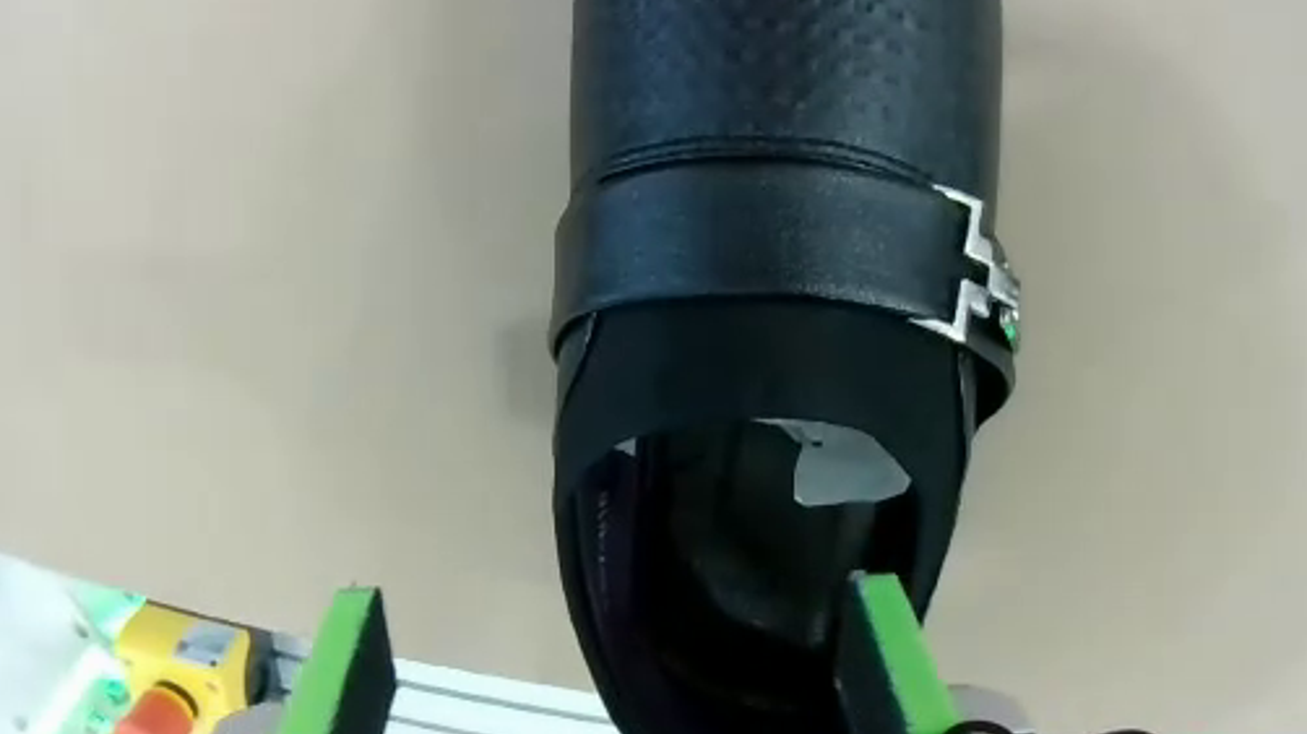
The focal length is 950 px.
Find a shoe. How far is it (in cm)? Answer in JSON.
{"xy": [784, 92], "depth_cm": 14.2}
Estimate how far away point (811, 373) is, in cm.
13.8
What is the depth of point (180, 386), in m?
0.275
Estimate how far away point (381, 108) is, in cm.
22.9
